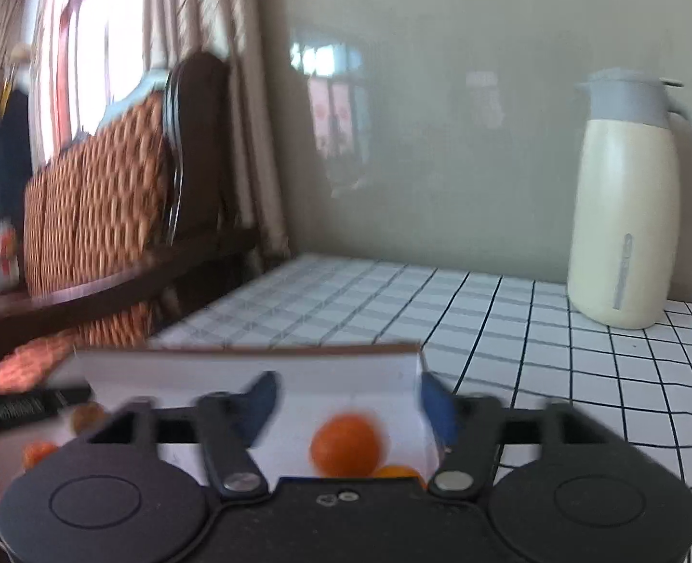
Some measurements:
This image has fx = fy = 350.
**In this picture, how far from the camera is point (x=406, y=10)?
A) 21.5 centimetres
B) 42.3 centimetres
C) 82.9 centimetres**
B

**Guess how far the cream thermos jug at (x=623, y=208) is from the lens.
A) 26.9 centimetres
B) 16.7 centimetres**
A

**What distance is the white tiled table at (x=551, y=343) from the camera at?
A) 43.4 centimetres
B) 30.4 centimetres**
B

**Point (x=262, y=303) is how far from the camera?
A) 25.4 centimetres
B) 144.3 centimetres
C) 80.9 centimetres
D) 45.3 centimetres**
D

